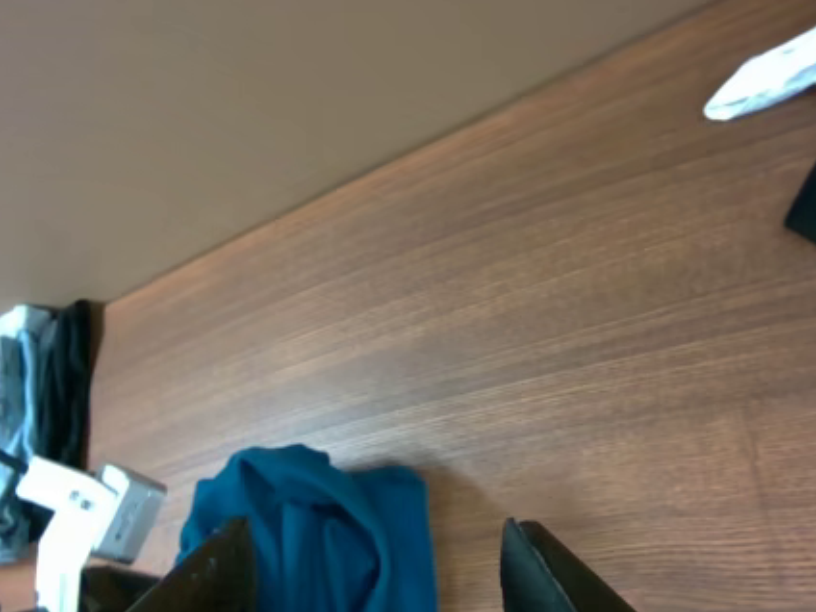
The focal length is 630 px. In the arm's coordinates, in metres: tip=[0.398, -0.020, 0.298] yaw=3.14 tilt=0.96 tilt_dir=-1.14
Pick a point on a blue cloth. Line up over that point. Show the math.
Blue cloth: at (335, 522)
Spot straight below the gripper: (685, 578)
Error right in the image ≈ -0.192 m
Error up in the image ≈ 0.033 m
Image right, in the arm's axes = (cos(yaw), sin(yaw)) = (cos(3.14), sin(3.14)) = (-1.000, 0.002)
Image up, in the arm's axes = (-sin(yaw), cos(yaw)) = (-0.002, -1.000)
Move = error right × image right + error up × image up = -0.192 × (-1.000, 0.002) + 0.033 × (-0.002, -1.000) = (0.192, -0.033) m
Target = tip + move = (0.398, -0.020) + (0.192, -0.033) = (0.590, -0.053) m
Distance to move = √(0.192² + (-0.033)²) = 0.195 m
Lined up before the move (within 0.02 m)? 0.195 ≥ 0.02, so no
